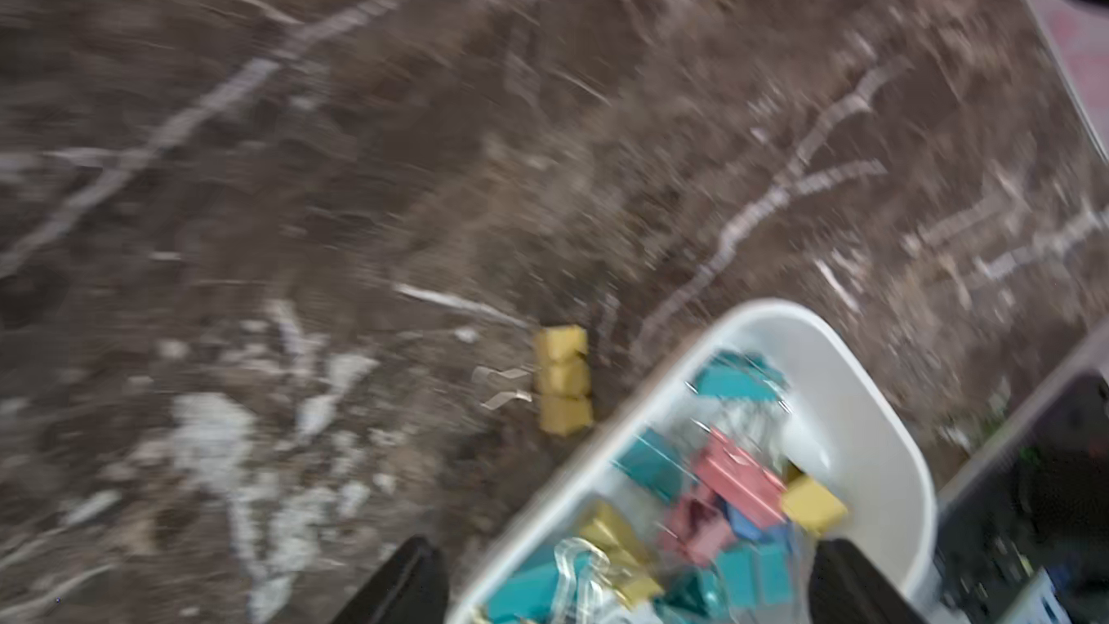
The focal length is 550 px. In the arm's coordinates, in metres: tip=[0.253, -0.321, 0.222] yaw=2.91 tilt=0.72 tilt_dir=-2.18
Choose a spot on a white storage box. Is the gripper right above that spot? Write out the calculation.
White storage box: pixel (883, 422)
Going straight down, the gripper lands at: (503, 435)
Offset right in the picture ≈ 0.193 m
Offset up in the picture ≈ 0.004 m
Picture right, in the arm's axes = (cos(yaw), sin(yaw)) = (cos(2.91), sin(2.91)) = (-0.973, 0.230)
Picture up, in the arm's axes = (-sin(yaw), cos(yaw)) = (-0.230, -0.973)
Move = offset right × picture right + offset up × picture up = 0.193 × (-0.973, 0.230) + 0.004 × (-0.230, -0.973) = (-0.189, 0.040) m
New position = tip + move = (0.253, -0.321) + (-0.189, 0.040) = (0.064, -0.281) m
Length of the move = √((-0.189)² + 0.040²) = 0.193 m
Lined up (within 0.02 m)? 0.193 ≥ 0.02, so no
